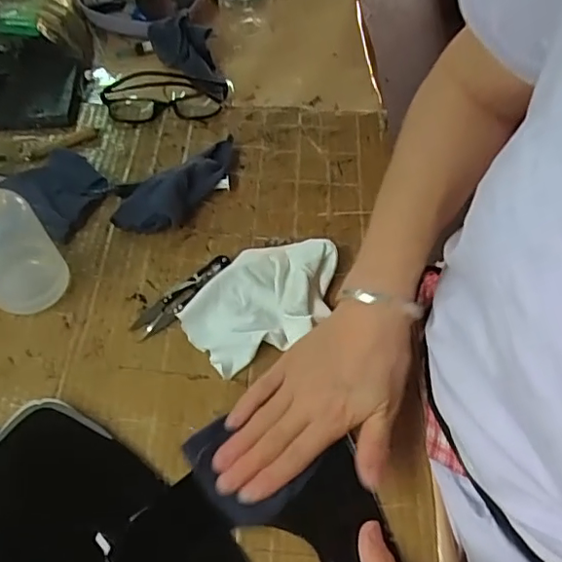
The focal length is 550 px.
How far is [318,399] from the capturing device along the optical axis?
0.378m

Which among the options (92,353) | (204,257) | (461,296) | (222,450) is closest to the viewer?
(461,296)

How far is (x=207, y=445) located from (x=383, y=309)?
15.6 cm

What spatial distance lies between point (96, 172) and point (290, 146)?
0.647 ft

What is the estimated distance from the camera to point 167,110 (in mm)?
600

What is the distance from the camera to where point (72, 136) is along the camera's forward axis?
563 millimetres

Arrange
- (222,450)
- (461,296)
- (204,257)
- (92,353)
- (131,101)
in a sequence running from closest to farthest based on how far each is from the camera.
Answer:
(461,296)
(222,450)
(92,353)
(204,257)
(131,101)

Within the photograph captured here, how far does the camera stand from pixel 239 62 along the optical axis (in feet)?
2.199

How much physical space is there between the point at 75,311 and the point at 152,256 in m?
0.082

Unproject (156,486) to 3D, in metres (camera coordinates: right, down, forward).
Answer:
(-0.088, 0.144, 0.377)

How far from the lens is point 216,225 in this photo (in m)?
0.514

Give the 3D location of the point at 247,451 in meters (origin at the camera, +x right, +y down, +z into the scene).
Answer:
(-0.024, 0.121, 0.384)

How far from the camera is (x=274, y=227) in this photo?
20.33 inches

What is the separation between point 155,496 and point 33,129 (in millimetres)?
409

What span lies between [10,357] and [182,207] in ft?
0.649

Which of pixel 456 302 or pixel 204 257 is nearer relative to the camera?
pixel 456 302

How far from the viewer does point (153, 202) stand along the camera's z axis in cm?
50.1

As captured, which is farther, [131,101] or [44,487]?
[131,101]

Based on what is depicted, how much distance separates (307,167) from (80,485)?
0.363 meters

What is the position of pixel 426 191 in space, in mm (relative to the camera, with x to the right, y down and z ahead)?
(108, -67, 420)

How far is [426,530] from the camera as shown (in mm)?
373

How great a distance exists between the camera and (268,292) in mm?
469
